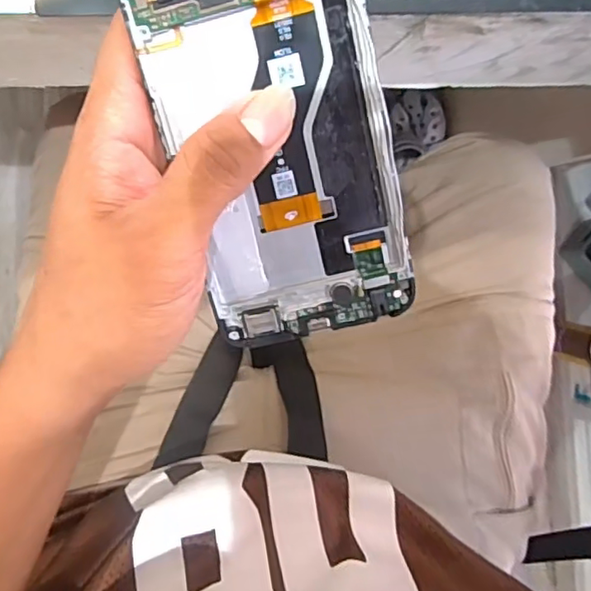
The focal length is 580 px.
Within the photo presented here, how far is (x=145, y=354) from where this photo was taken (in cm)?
18.4

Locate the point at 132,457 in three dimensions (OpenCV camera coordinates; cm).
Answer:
(-12.0, 11.5, 42.6)

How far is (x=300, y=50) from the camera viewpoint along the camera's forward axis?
17.9 cm

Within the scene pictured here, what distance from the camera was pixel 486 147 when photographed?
0.547 meters

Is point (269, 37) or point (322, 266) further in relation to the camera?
point (322, 266)

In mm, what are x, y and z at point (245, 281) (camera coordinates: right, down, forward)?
(-20, -6, 216)

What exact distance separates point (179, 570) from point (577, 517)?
1.065 metres

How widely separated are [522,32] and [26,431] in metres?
0.305

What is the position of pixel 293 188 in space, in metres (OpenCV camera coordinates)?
(-0.001, -0.038, 0.201)

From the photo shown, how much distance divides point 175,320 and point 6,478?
9.7 centimetres

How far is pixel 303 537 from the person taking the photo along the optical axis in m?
0.337

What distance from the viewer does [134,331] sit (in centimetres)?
17.8

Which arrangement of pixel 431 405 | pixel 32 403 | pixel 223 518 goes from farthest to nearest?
pixel 431 405
pixel 223 518
pixel 32 403

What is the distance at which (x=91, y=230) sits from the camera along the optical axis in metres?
0.169

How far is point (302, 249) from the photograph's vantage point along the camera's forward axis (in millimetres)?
213

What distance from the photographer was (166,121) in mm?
184

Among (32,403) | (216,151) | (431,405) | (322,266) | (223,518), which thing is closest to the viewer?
(216,151)

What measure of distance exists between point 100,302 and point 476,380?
36.8cm

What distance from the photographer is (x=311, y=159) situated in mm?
196

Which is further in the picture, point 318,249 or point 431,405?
point 431,405

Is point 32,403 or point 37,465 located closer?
point 32,403

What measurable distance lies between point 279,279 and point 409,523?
0.198 m

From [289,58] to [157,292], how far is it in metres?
0.086
